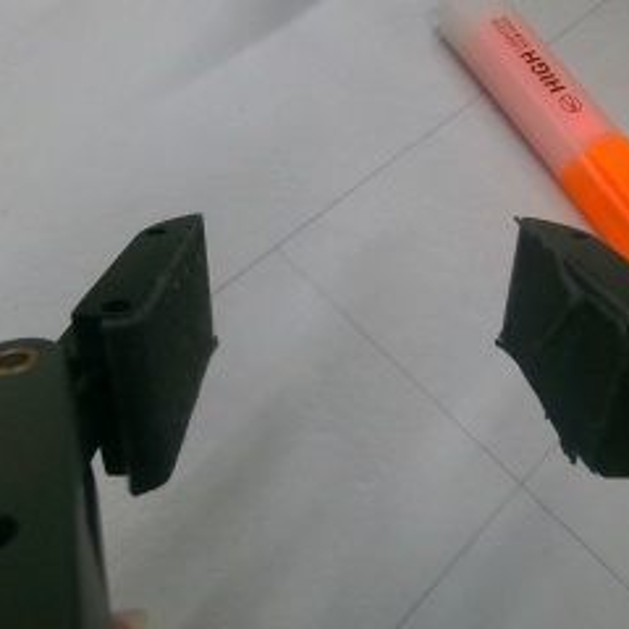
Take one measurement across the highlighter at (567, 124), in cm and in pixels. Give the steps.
True size ≈ 2.3 cm
Opposite edges: (535, 153), (592, 103)
Apparent size = sqrt((592 - 535)^2 + (153 - 103)^2) = 76 px
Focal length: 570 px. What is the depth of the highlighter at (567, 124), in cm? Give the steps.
Depth = focal length * true size / apparent size = 570 * 2.3 / 76 = 17.2 cm
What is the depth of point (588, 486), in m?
0.141
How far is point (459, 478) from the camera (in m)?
0.140
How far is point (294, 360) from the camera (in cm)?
15.2
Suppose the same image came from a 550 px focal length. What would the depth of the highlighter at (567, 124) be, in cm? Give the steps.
Depth = focal length * true size / apparent size = 550 * 2.3 / 76 = 16.6 cm
